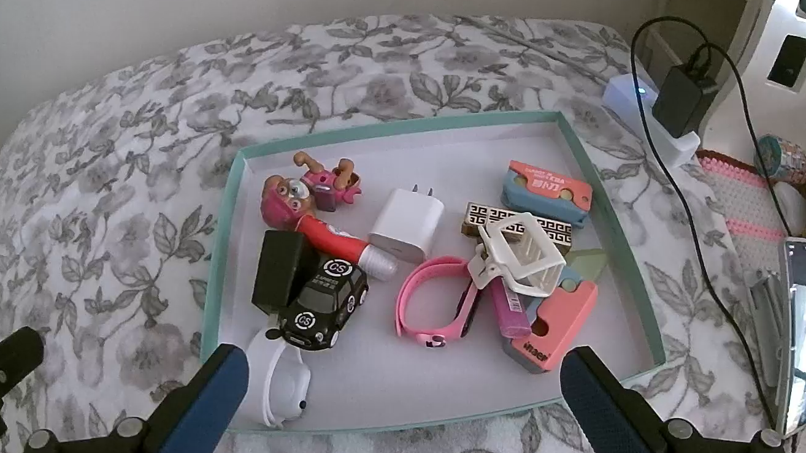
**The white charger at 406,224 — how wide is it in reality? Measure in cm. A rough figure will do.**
4 centimetres

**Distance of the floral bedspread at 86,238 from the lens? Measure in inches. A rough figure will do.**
12 inches

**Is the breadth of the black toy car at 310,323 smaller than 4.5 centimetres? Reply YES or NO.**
YES

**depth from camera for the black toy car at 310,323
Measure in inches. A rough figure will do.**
8 inches

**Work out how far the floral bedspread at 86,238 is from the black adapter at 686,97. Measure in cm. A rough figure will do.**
62 centimetres

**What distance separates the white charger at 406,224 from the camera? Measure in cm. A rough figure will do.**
25 centimetres

